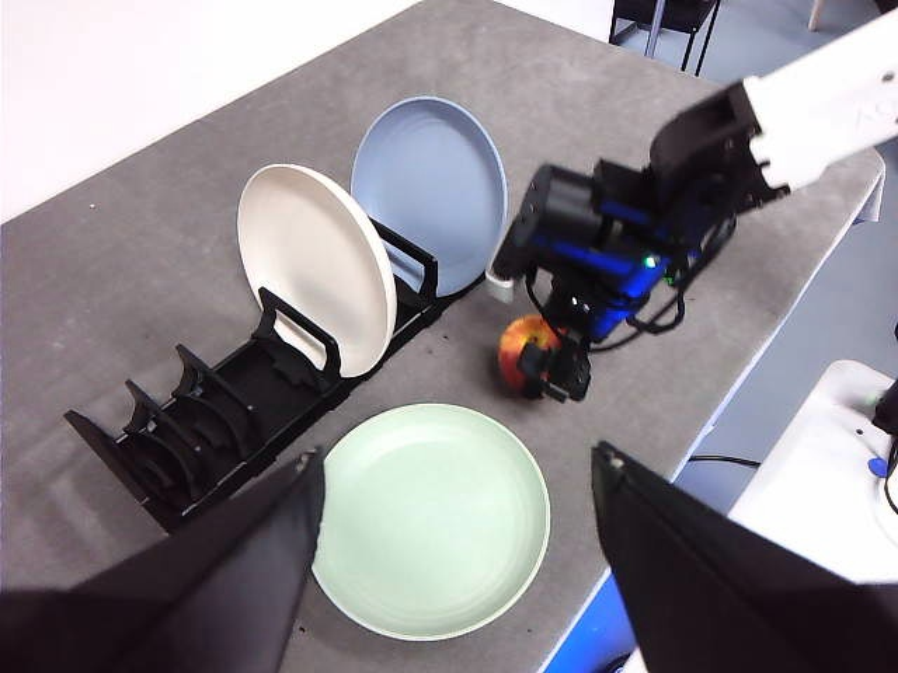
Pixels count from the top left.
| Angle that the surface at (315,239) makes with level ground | 73 degrees |
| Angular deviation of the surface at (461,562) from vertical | 86 degrees |
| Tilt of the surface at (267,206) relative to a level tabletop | 83 degrees |
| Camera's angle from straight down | 38 degrees |
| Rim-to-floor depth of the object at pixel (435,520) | 2.1 cm |
